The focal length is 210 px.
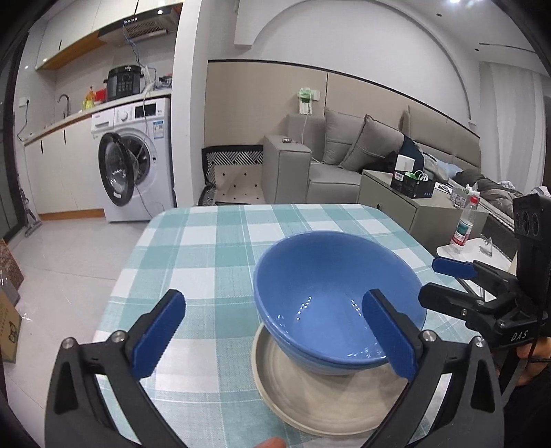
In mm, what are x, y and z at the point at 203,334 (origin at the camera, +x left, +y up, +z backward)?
(93, -138, -243)

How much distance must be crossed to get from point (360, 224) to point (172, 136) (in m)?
1.19

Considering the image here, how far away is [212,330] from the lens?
0.820ft

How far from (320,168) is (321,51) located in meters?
1.16

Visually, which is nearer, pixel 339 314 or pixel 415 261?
pixel 339 314

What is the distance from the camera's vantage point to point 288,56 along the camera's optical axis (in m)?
1.38

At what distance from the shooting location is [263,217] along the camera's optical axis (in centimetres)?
54.3

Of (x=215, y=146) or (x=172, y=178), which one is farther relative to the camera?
(x=215, y=146)

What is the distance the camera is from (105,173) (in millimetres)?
1054

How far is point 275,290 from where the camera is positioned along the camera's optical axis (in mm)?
211

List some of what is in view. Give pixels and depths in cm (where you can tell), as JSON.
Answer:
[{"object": "washing machine", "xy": [134, 159]}, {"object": "water bottle", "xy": [465, 224]}, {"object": "beige plate", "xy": [310, 403], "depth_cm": 15.9}, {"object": "grey sofa", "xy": [344, 152], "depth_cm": 151.7}]

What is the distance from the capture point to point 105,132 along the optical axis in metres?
0.94

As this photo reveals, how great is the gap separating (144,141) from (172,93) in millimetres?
346

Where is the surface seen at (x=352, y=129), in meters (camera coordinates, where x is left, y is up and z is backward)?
(-0.617, 0.784, -1.445)

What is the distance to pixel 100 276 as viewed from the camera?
0.85 m

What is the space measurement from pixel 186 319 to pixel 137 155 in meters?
1.27

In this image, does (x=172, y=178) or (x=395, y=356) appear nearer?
(x=395, y=356)

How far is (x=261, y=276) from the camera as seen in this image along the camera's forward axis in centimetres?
19.1
